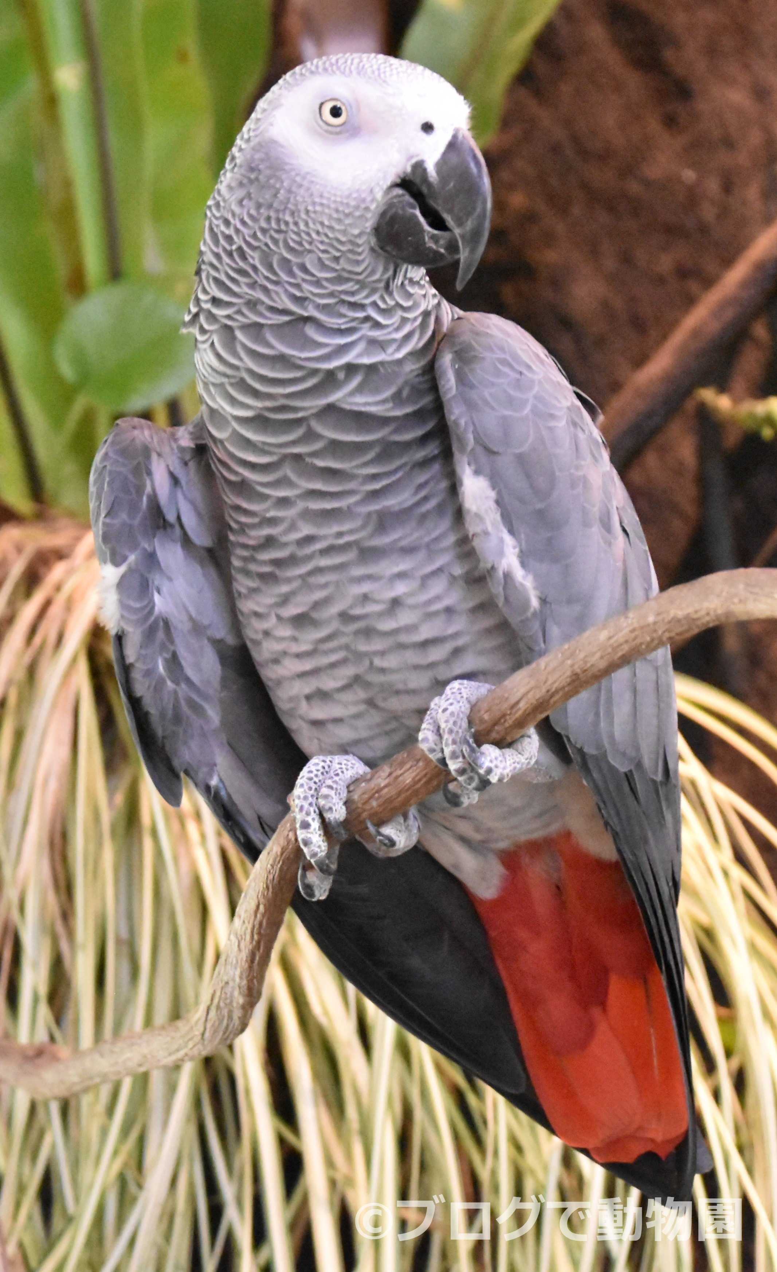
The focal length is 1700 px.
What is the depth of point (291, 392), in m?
0.39
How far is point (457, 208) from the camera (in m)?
0.38
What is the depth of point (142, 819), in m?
0.52
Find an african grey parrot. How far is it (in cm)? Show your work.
Position in the image: (404, 612)
Edge pixels: (259, 108), (626, 1177)
Size in the image = √((626 - 259)² + (1177 - 108)²) = 1130 px
Physical size ≈ 27.0 cm
Depth = focal length · physical size / size in the image = 1700 · 27.0 / 1130 = 40.6 cm
